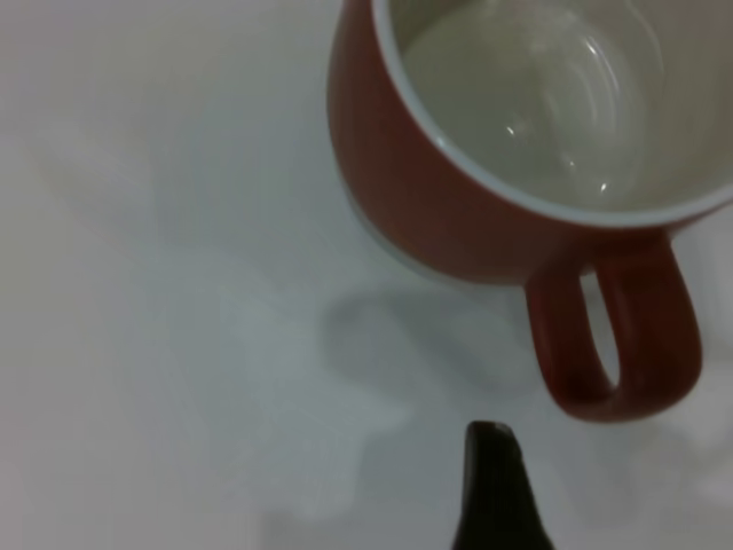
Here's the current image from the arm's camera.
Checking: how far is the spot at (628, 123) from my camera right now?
Around 0.214 m
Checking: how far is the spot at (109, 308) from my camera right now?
Around 0.202 m
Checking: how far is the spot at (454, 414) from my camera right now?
Around 0.207 m
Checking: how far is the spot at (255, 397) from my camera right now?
Around 0.204 m
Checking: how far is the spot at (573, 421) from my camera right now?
Around 0.210 m
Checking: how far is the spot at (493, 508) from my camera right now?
Around 0.095 m
